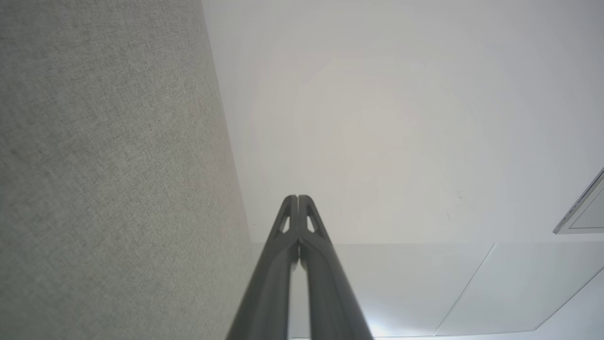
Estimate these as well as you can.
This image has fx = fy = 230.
<question>Say the depth of the spot at column 141, row 308. Measure in metres. A rough figure will do.</question>
<answer>I'd estimate 0.17 meters.</answer>
<question>Which is nearer to us in this shot, the spot at column 152, row 136 or the spot at column 192, row 267?</question>
<answer>The spot at column 152, row 136, I think.</answer>
<question>How far is the spot at column 210, row 286 from where the picture was taken? Measure in metres. A rough figure will do.</question>
<answer>Somewhere near 0.29 meters.</answer>
<question>Need the closer of the spot at column 149, row 31 and the spot at column 106, row 97 to the camera.</question>
<answer>It's the spot at column 106, row 97.</answer>
<question>Camera distance of the spot at column 170, row 264? Measure in metres. A rough figure will do.</question>
<answer>Roughly 0.21 meters from the viewpoint.</answer>
<question>Measure how far the spot at column 192, row 267 and the spot at column 210, row 286 are from each other. Measure in metres. A rough figure will do.</question>
<answer>Best guess: 0.07 meters.</answer>
